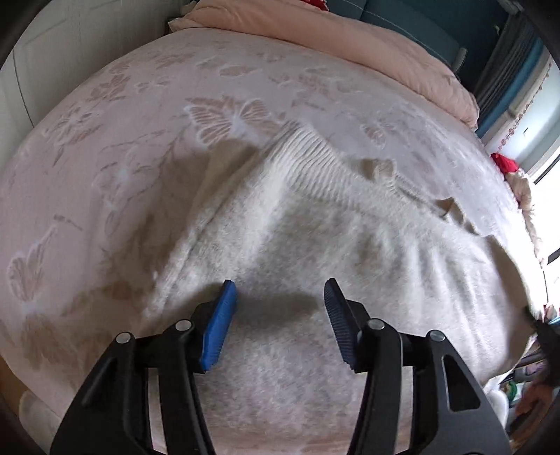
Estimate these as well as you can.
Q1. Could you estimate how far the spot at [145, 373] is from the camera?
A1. 6 centimeters

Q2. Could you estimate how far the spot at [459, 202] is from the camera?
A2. 29 centimeters

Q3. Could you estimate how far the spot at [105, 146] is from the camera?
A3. 17 centimeters

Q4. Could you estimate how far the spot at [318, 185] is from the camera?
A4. 18 centimeters

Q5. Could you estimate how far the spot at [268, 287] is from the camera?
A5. 14 centimeters

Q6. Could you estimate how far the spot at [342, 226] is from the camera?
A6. 17 centimeters

